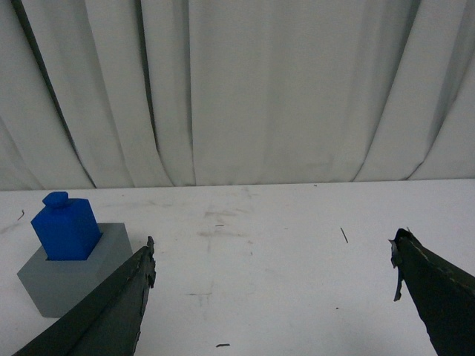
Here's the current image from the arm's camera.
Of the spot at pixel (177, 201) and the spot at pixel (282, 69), the spot at pixel (282, 69) is higher.
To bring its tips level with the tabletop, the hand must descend 0.257 m.
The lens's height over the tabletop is 0.328 m.
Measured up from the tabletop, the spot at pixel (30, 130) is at 0.145 m.
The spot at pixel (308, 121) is 0.148 m above the tabletop.
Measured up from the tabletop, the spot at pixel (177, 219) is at 0.000 m.
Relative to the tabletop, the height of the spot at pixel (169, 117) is 0.164 m.
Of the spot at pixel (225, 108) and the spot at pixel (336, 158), the spot at pixel (225, 108) is higher.
